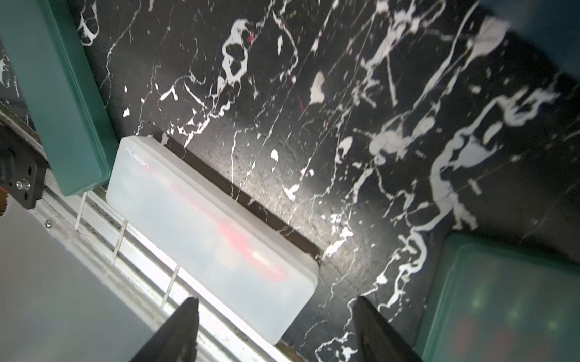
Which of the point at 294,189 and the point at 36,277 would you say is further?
the point at 36,277

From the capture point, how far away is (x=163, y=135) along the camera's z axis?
20.2cm

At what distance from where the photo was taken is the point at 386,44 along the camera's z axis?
0.147 metres

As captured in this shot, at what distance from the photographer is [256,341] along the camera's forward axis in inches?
8.49

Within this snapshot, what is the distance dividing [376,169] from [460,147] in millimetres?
49

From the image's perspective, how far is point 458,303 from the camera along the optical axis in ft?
0.470

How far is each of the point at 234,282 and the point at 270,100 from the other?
0.135m

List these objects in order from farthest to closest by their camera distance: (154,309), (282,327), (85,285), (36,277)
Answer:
(36,277) → (85,285) → (154,309) → (282,327)

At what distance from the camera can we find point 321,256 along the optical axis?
184 mm

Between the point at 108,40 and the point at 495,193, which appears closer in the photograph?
the point at 495,193

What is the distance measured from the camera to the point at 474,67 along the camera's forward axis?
139 millimetres

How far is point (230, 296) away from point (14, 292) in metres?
0.394

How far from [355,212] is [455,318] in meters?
0.081

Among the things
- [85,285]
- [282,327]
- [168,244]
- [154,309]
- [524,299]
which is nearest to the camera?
[524,299]

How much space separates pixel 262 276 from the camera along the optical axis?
171 mm

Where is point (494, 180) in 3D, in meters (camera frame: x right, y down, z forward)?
(0.123, -0.001, 0.146)

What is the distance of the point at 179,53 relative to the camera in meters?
0.184

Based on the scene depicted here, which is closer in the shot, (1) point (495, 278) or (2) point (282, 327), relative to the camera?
(1) point (495, 278)

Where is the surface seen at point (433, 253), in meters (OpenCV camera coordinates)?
(0.097, 0.046, 0.162)

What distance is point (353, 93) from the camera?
0.157 m

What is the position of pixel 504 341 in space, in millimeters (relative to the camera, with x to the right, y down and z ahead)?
(121, 85, 138)

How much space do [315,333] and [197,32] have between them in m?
0.252

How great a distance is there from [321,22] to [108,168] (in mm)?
214
